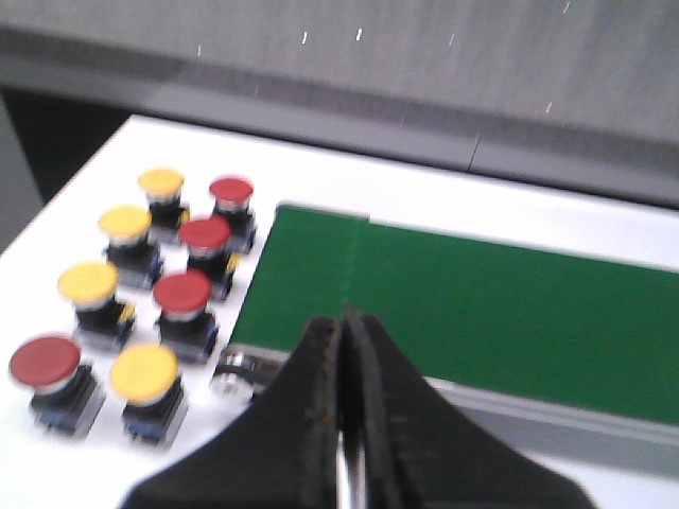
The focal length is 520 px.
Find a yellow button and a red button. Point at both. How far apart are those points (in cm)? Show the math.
Yellow button: pixel (144, 370), depth ≈ 31.1 cm
Red button: pixel (48, 360), depth ≈ 30.9 cm
Gap in the image plane ≈ 5.7 cm
Depth gap = 31.1 − 30.9 = 0.2 cm
Total distance = √(gap in the image plane² + depth gap²) = √(5.7² + 0.2²) = 5.7 cm
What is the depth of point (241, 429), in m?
0.072
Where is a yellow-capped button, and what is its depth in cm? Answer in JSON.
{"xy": [128, 222], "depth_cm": 39.9}
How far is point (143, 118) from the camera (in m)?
0.640
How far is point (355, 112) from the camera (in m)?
0.587
